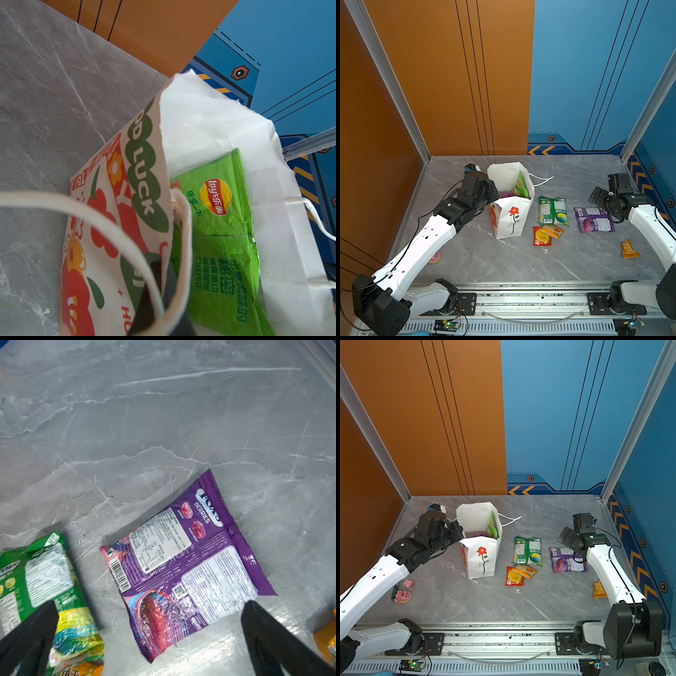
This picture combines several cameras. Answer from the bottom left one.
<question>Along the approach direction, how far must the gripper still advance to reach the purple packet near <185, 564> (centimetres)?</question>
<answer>About 8.8 cm.</answer>
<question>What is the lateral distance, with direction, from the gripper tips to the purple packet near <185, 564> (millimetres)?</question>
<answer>Close to 41 mm to the right.</answer>
